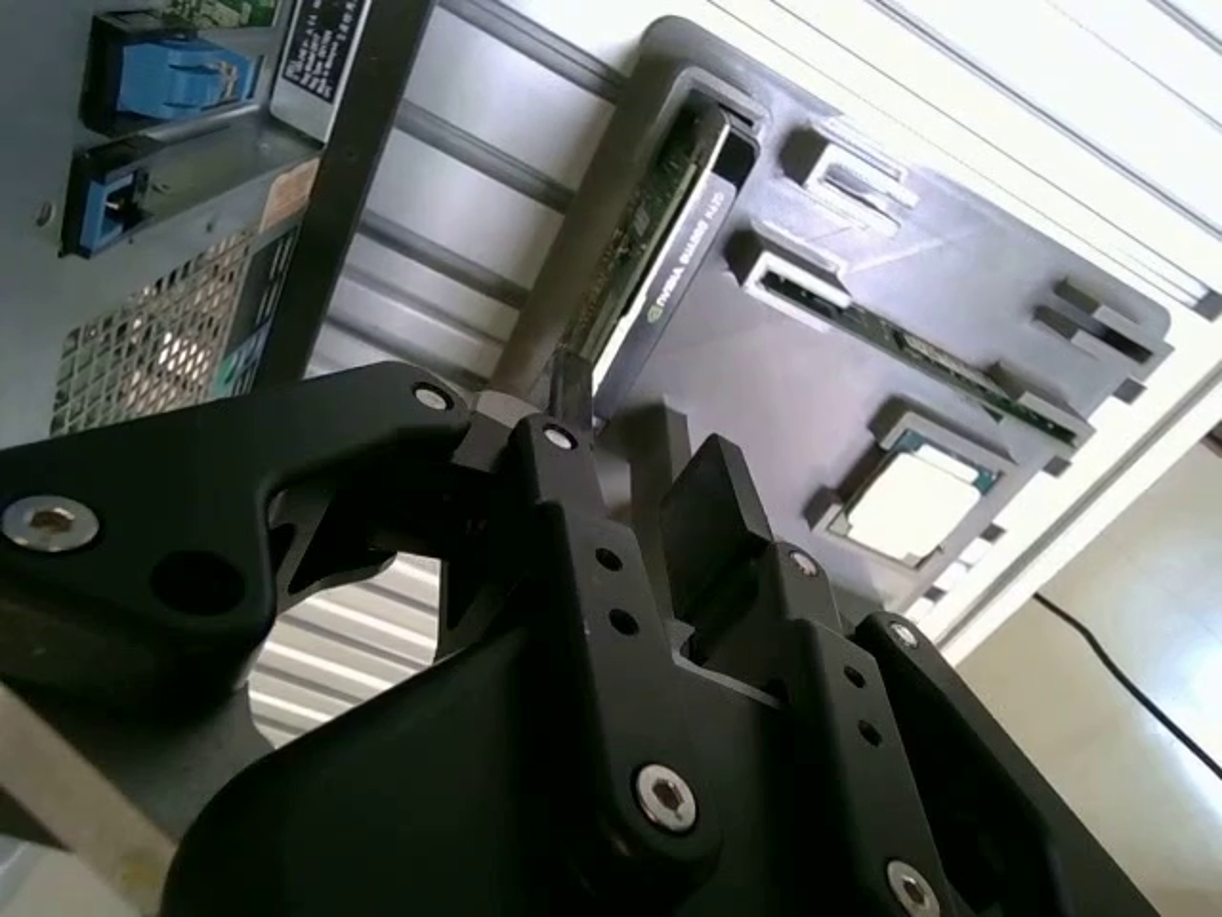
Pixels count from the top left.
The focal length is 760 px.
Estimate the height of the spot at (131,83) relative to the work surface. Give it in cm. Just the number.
14.5
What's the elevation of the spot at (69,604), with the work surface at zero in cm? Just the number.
22.5
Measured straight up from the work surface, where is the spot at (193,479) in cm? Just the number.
20.7
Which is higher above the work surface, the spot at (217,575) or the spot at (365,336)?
spot at (217,575)
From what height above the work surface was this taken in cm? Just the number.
26.9
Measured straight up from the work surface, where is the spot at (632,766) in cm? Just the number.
22.9
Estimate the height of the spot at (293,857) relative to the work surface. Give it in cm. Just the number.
23.9
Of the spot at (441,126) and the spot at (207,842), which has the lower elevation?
spot at (441,126)
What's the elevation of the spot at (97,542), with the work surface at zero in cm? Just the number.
21.9
